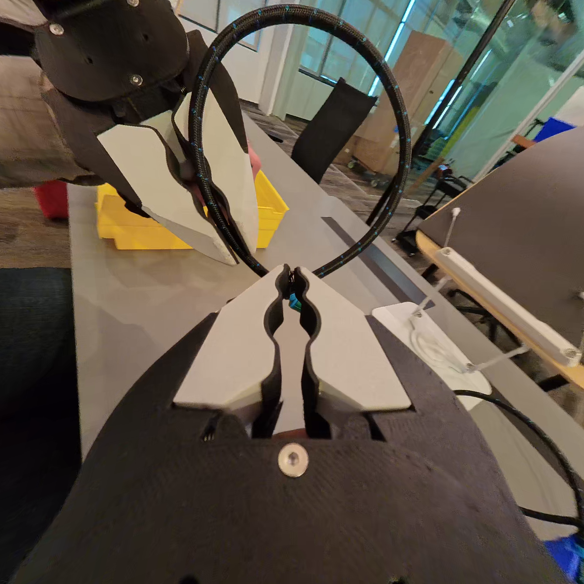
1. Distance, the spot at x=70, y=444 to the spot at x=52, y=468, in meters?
approximately 0.025 meters
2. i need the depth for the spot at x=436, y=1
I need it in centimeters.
approximately 429.3 centimeters
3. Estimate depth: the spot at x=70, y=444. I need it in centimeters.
approximately 26.0 centimeters
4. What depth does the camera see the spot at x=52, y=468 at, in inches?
approximately 9.3 inches
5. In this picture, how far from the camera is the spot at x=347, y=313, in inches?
approximately 3.8 inches
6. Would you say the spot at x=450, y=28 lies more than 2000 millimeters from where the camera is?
yes
